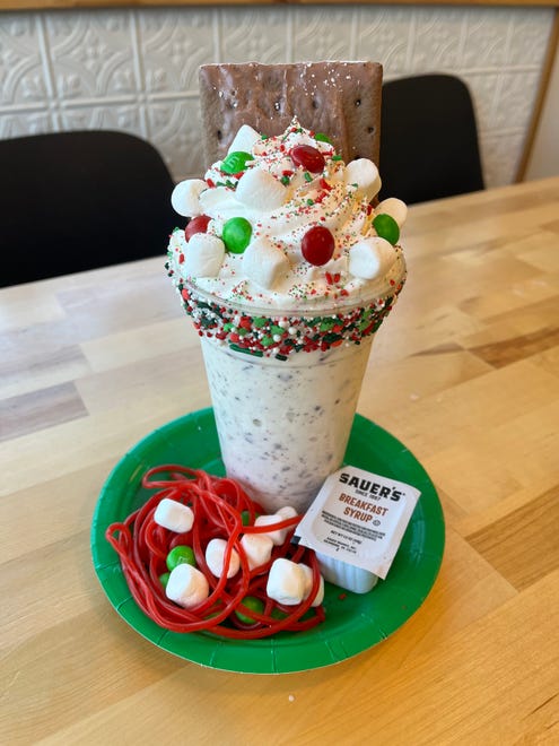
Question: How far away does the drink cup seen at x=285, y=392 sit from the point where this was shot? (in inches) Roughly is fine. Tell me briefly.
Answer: It's roughly 17 in from the lens.

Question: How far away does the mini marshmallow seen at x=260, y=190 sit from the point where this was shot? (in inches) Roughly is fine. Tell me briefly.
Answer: It's roughly 16 in from the lens.

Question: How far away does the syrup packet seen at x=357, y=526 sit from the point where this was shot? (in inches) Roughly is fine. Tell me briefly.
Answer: It's roughly 18 in from the lens.

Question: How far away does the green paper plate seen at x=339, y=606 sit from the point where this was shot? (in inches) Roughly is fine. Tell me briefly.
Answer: It's roughly 17 in from the lens.

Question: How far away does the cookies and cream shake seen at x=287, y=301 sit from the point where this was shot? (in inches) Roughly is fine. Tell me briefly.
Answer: It's roughly 16 in from the lens.

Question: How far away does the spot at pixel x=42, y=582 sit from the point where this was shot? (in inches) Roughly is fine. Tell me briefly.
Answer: It's roughly 18 in from the lens.

